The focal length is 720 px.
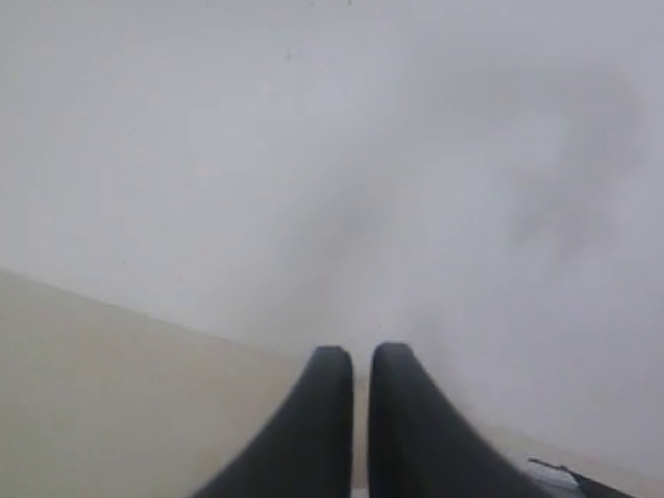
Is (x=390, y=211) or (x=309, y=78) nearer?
(x=309, y=78)

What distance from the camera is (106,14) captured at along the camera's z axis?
59.4 centimetres

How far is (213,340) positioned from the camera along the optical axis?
720 mm

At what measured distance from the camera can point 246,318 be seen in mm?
724

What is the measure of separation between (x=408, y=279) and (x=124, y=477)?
365 millimetres

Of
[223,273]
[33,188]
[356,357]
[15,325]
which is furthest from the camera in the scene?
[356,357]

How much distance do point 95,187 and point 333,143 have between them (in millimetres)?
216

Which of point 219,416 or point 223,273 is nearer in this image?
point 219,416

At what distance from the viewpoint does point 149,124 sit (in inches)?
24.96

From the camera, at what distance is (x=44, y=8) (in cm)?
58.2

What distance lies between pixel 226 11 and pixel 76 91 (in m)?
0.142

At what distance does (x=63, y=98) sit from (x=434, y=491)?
0.605 m

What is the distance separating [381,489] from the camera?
0.349 feet

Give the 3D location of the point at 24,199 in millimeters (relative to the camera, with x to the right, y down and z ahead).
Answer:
(-262, -43, 632)

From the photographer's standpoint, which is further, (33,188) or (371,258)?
(371,258)

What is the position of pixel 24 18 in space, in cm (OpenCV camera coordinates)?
(-24.2, -18.2, 58.2)

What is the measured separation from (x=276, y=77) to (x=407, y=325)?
0.978 ft

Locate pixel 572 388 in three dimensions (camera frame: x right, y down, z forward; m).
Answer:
(0.287, 0.167, 0.864)

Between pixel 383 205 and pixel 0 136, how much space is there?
34.4 cm

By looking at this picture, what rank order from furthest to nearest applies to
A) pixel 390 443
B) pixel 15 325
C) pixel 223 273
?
pixel 223 273 → pixel 15 325 → pixel 390 443

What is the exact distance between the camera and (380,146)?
0.691m

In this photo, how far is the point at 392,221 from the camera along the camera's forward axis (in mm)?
723

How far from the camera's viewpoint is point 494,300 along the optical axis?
787 millimetres
